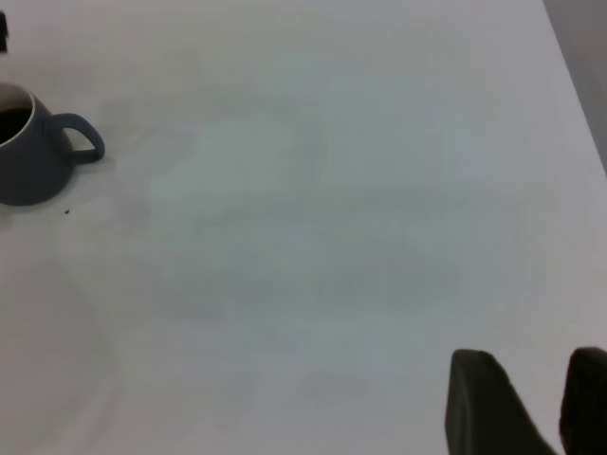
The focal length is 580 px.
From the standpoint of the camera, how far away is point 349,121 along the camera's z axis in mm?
613

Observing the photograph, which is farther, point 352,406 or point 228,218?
point 228,218

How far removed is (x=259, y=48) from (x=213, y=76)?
0.07 m

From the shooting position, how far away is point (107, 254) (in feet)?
1.78

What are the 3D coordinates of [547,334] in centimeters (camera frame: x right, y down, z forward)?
(21.0, 8.6, 49.0)

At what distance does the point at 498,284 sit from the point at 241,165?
0.895ft

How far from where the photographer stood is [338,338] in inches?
19.44

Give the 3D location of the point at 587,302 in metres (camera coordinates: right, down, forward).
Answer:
(0.249, 0.061, 0.502)

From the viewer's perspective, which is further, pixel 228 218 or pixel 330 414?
pixel 228 218

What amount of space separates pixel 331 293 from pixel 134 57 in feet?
1.22

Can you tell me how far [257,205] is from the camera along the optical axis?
1.854ft

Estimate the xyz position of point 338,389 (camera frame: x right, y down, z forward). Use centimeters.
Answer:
(3.2, 12.8, 47.2)

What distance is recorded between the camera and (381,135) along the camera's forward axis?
0.60 metres

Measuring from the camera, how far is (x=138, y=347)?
0.50m

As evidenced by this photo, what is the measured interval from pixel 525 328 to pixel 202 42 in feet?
1.54

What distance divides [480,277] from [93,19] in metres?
0.54

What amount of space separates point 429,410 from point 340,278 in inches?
5.31

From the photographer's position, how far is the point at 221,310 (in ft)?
1.68

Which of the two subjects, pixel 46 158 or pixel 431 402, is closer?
pixel 431 402

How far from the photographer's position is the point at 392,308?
0.51 m

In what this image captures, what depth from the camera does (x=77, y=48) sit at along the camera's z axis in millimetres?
681
